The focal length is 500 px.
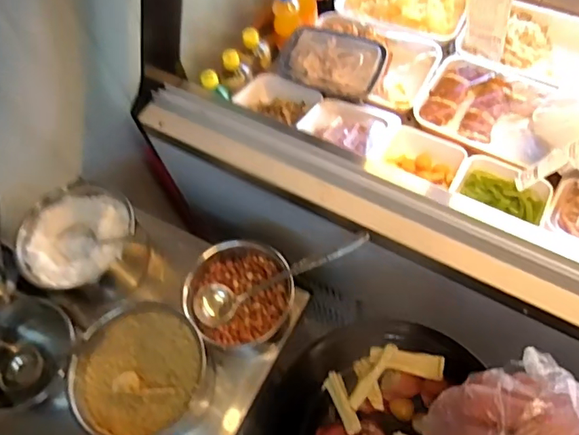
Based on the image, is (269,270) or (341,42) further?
(341,42)

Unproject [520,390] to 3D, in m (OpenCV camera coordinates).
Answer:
(0.167, 0.123, 0.356)

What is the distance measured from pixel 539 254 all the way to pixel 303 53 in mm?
620

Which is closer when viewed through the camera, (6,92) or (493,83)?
(6,92)

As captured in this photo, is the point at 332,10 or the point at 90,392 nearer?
the point at 90,392

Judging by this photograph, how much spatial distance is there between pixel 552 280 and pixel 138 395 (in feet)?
1.96

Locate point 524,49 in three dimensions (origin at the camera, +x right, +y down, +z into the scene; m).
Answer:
(0.525, -0.375, 1.083)

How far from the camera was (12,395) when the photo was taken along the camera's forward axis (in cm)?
78.2

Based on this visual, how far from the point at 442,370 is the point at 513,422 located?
14.9cm

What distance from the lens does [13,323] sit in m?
0.78

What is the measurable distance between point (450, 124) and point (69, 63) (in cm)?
73.5

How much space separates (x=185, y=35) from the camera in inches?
46.77

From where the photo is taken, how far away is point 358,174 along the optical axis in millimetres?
811

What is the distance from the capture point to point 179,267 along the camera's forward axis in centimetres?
89.4

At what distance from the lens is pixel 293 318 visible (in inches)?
31.57

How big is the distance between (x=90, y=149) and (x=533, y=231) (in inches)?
32.08

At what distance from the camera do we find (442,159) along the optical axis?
92.7 centimetres

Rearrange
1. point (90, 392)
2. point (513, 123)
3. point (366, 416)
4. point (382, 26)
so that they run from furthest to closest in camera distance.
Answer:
1. point (382, 26)
2. point (513, 123)
3. point (90, 392)
4. point (366, 416)

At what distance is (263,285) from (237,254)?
0.07 meters

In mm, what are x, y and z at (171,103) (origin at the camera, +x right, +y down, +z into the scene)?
(-207, -204, 893)

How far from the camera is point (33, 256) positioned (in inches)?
31.51

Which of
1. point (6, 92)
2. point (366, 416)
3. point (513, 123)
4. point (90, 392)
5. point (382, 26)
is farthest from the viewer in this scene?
point (382, 26)

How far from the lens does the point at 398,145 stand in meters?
0.95
